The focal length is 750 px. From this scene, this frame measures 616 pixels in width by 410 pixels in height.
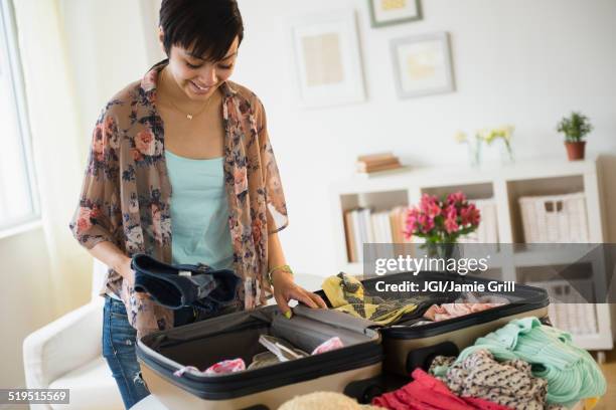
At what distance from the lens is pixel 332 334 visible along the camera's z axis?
141 centimetres

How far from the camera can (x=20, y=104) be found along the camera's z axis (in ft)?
12.3

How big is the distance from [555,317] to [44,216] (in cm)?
248

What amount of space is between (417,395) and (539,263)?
2310mm

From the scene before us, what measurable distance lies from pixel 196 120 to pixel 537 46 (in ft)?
8.33

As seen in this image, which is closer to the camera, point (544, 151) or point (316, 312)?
point (316, 312)

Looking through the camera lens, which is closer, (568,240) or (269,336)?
(269,336)

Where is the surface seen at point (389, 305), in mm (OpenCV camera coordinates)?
(170, 212, 1580)

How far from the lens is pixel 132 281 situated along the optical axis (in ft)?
4.96

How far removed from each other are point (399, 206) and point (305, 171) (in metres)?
0.58

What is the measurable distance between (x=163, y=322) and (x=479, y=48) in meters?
2.70

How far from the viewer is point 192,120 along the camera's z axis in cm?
169

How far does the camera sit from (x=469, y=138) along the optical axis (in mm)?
3883

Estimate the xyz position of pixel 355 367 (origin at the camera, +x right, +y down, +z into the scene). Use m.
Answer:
(0.08, 0.27, 1.23)

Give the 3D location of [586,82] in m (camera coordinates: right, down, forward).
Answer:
(1.35, -0.60, 3.67)

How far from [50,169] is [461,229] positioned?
202cm

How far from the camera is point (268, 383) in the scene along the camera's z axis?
1.18m

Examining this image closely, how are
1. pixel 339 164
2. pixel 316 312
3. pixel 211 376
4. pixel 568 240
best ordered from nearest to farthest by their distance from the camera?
pixel 211 376, pixel 316 312, pixel 568 240, pixel 339 164

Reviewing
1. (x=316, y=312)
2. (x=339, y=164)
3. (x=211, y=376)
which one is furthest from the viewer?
(x=339, y=164)

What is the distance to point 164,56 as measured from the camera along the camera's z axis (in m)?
4.38

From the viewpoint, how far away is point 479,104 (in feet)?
12.7

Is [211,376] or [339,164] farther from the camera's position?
[339,164]

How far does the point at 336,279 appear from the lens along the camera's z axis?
64.1 inches
